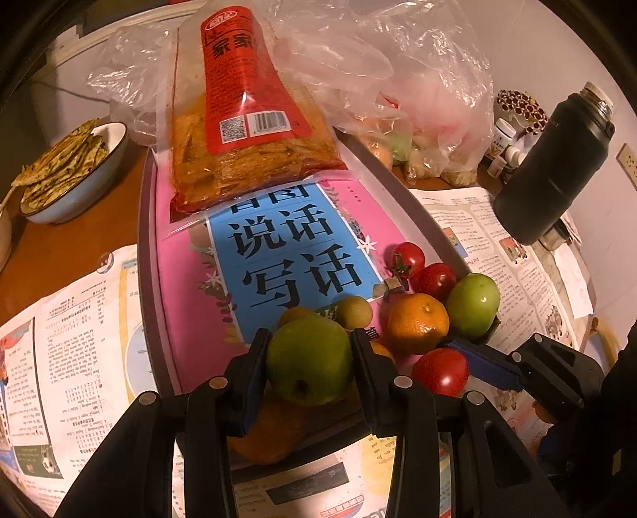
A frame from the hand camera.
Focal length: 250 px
(1) Where along the depth axis is pixel (265, 426), counting from the camera?
Solution: 0.094 m.
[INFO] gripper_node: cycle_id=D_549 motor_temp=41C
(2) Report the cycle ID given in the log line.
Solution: D_549
(3) Q: distance between the green apple at (308, 365) and the small yellow-green fruit at (354, 313)?
Solution: 0.067 m.
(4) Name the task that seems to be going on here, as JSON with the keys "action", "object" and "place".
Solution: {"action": "picking up or placing", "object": "green fruit", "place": "tray"}
(5) What distance separates the dark tray at (143, 238) from the tangerine at (418, 323)?
Solution: 0.198 m.
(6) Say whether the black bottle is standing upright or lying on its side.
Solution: Standing upright
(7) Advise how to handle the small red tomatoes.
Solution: Grip gently so they don't get crushed.
(8) Which one is less deep in the scene, the tangerine at (418, 323) or the sealed red-labelled food packet at (247, 119)?
Solution: The tangerine.
